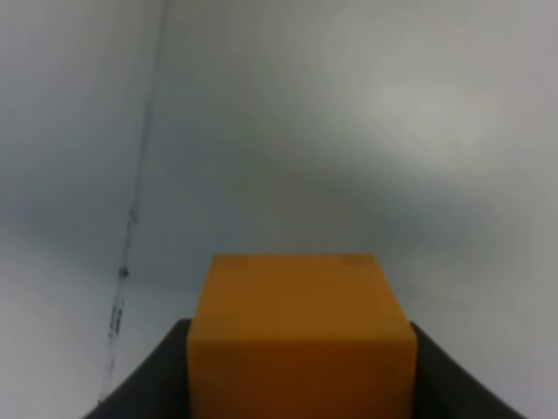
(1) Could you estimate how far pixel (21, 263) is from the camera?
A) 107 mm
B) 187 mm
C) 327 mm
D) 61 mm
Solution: B
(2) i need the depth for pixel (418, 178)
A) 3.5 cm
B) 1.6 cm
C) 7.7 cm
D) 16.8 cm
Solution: D
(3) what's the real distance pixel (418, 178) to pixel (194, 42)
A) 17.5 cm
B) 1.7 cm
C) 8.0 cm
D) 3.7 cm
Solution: C
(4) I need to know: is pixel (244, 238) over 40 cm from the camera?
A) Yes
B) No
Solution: B
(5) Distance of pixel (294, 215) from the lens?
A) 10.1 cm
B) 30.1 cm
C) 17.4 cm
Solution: C
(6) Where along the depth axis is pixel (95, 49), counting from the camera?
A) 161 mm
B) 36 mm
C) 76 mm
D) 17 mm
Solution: A
